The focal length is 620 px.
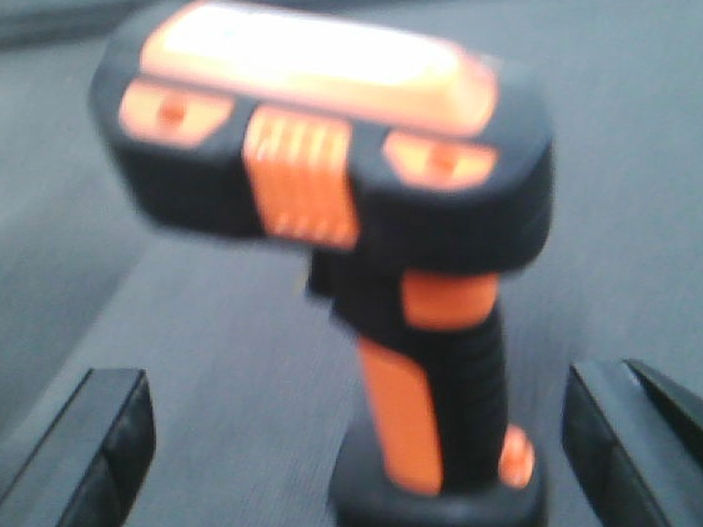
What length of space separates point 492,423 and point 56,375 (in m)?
0.242

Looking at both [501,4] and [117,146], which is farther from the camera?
[501,4]

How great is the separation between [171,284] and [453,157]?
0.282 m

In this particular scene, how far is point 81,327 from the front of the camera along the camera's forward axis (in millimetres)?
363

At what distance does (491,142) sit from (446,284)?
4.1 cm

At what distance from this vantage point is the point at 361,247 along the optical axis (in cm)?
14.3

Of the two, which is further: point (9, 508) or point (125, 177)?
point (125, 177)

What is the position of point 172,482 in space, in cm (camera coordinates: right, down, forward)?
(-7.6, 9.3, 26.8)

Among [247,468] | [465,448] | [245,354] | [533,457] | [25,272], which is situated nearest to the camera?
[465,448]

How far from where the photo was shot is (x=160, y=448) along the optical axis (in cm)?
28.3

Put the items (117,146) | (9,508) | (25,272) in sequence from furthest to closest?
(25,272) → (117,146) → (9,508)

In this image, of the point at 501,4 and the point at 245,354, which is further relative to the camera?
the point at 501,4

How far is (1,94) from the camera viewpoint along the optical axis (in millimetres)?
724

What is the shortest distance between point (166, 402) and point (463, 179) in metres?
0.225

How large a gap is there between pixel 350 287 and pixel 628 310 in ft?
0.609

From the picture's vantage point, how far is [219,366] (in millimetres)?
317

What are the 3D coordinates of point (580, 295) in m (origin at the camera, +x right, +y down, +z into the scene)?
(0.114, 0.016, 0.312)

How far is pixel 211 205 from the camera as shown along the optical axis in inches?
5.49

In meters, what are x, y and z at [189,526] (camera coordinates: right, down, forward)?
(-0.064, 0.104, 0.251)

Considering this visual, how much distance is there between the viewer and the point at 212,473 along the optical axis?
0.877ft

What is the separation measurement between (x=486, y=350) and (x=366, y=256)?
0.058 metres

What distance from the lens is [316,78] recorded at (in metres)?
0.140

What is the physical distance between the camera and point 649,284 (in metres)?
0.309
